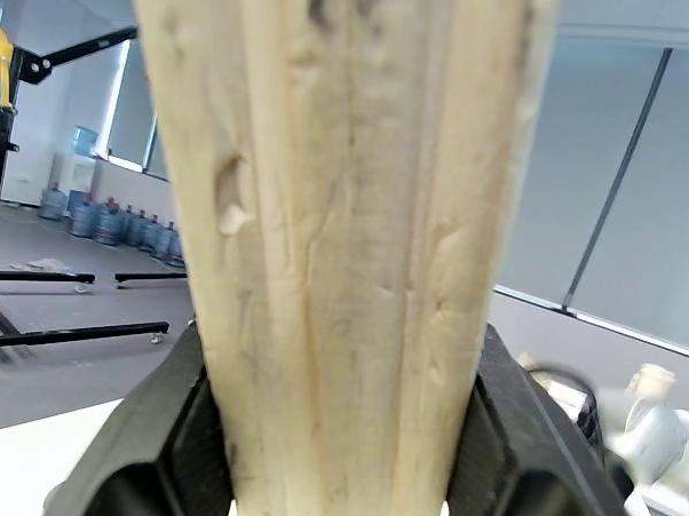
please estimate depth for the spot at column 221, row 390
~61 millimeters.

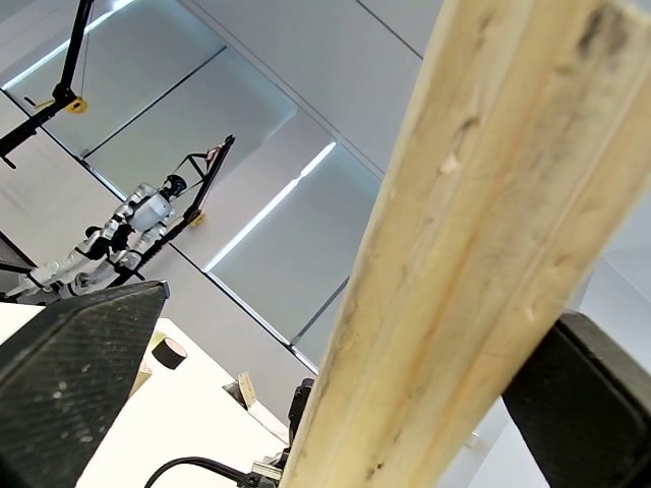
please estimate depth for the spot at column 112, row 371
~69 millimeters.

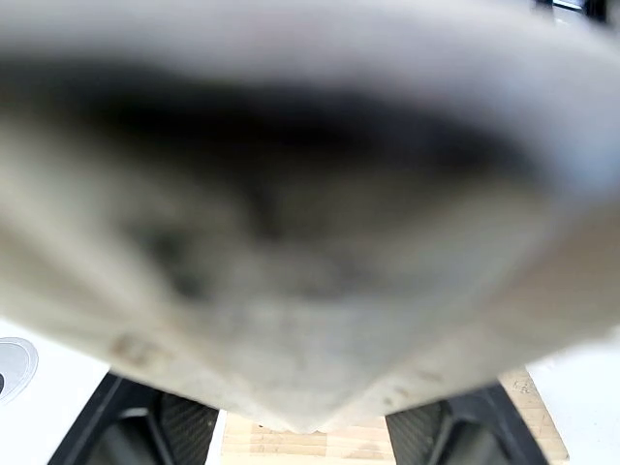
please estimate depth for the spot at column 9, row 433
~190 millimeters.

